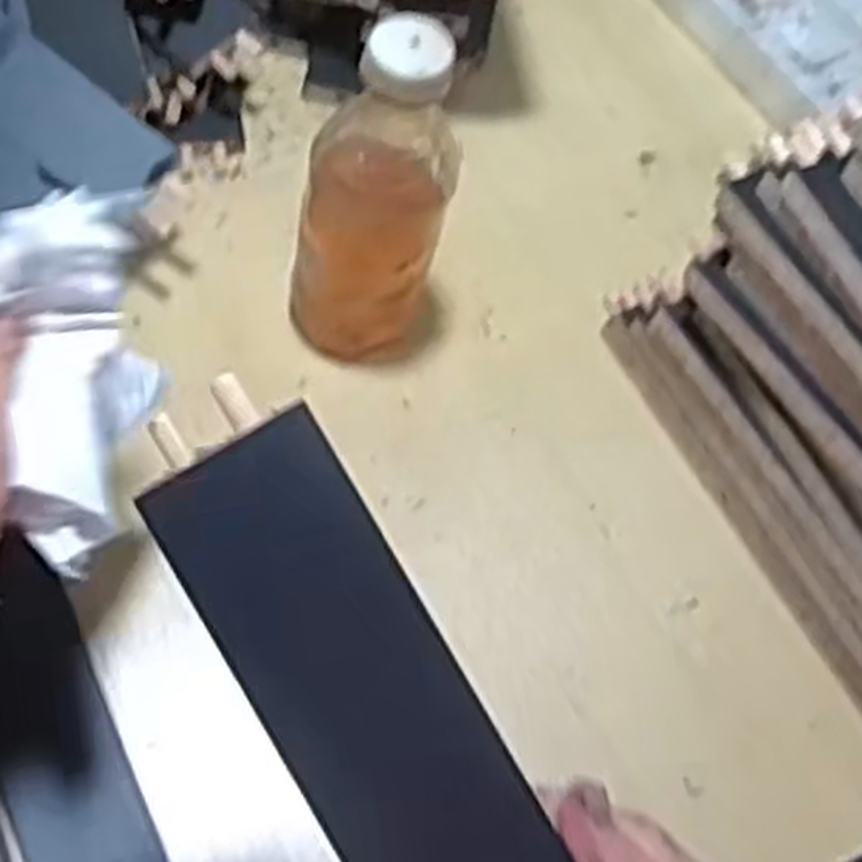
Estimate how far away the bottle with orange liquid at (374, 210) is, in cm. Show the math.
Edge pixels: (421, 14), (334, 362)
Real size ≈ 17.7 cm
Apparent size = √((421 − 334)² + (362 − 14)²) = 359 px
Focal length ≈ 1250 px
Distance from the camera = focal length × real size ÷ apparent size = 1250 × 17.7 ÷ 359 = 61.6 cm
